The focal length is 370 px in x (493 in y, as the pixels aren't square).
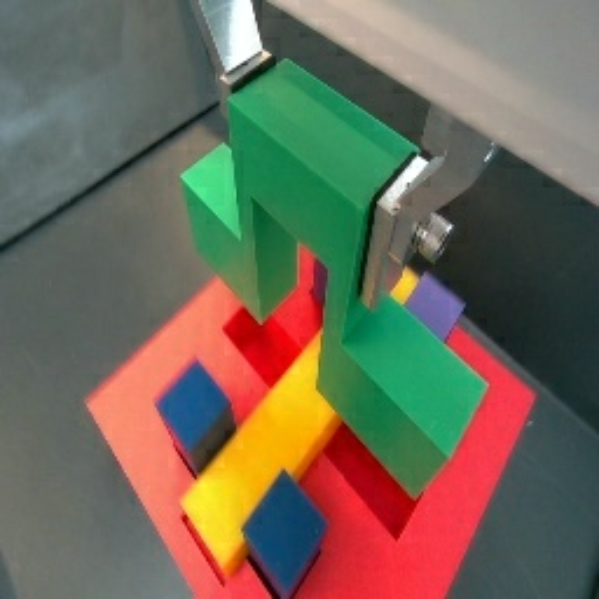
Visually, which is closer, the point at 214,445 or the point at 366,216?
the point at 366,216

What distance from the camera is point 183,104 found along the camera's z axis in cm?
47.4

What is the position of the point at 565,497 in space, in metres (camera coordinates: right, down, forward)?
(0.214, 0.117, 0.284)

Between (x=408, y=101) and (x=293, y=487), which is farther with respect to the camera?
(x=408, y=101)

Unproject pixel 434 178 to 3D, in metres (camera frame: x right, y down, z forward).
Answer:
(0.037, -0.024, 0.095)

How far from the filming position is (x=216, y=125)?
0.48m

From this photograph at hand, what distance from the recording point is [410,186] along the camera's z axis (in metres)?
0.10

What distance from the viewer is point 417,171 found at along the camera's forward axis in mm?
112

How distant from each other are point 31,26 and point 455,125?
48.2cm

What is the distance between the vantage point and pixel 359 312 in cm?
14.9

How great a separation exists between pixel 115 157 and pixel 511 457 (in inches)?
18.55

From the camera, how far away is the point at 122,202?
41.7 cm

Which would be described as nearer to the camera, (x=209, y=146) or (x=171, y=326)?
(x=171, y=326)

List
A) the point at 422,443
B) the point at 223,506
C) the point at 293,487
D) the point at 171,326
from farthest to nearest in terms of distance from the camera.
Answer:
the point at 171,326 → the point at 223,506 → the point at 293,487 → the point at 422,443

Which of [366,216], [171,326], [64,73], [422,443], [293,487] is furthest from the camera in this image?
[64,73]

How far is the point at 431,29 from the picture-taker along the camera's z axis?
67mm

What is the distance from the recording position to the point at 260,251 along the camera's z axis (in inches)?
6.86

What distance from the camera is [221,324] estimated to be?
28.6cm

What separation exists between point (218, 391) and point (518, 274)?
0.843 feet

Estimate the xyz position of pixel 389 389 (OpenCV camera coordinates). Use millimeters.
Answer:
(38, 26, 142)

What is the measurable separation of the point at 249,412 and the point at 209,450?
0.05 meters

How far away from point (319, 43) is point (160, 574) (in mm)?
370

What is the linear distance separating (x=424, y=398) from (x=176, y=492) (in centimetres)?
16.6
